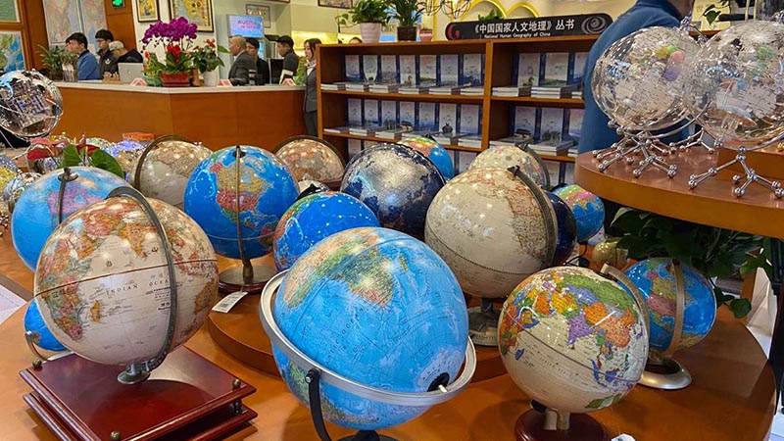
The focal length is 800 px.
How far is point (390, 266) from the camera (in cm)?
128.2
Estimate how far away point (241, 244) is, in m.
1.626
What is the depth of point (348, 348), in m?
1.263
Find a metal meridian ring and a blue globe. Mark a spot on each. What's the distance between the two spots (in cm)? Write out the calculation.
Metal meridian ring: at (347, 382), depth ~ 125.5 cm
Blue globe: at (370, 321), depth ~ 126.4 cm
Difference in the image plane ~ 10.2 cm
Depth difference = 126.4 - 125.5 = 0.9 cm
Total distance = sqrt(difference in the image plane**2 + depth difference**2) = sqrt(10.2**2 + 0.9**2) = 10.2 cm
